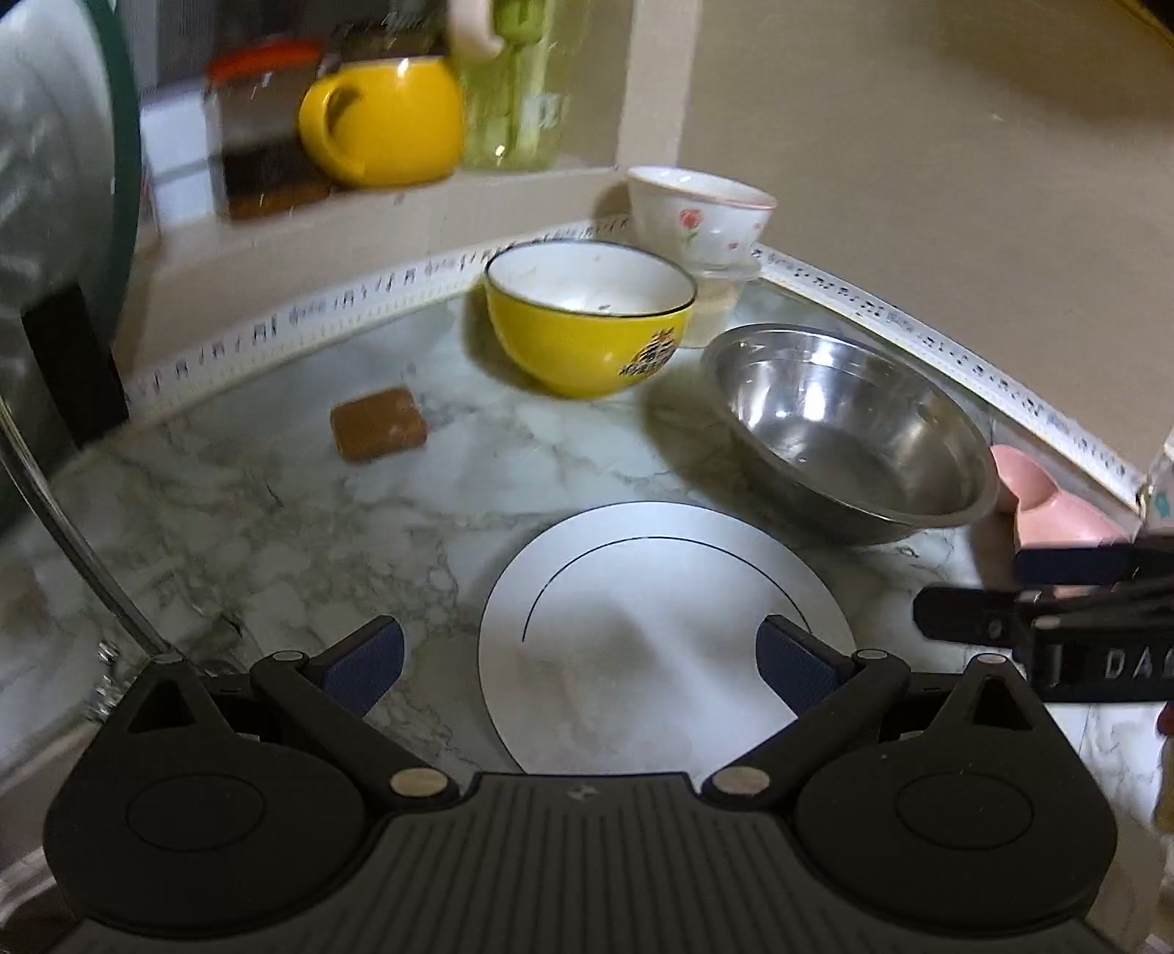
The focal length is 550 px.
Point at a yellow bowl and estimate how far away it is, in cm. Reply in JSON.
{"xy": [588, 316], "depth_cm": 27.1}
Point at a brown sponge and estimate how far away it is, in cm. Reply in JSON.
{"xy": [378, 424], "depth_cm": 29.0}
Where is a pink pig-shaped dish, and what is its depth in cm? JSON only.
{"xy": [1043, 500], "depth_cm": 29.3}
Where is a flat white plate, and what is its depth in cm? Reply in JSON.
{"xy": [646, 632], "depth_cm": 22.0}
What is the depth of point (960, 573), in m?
0.266
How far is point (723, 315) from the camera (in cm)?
39.9
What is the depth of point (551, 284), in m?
0.368
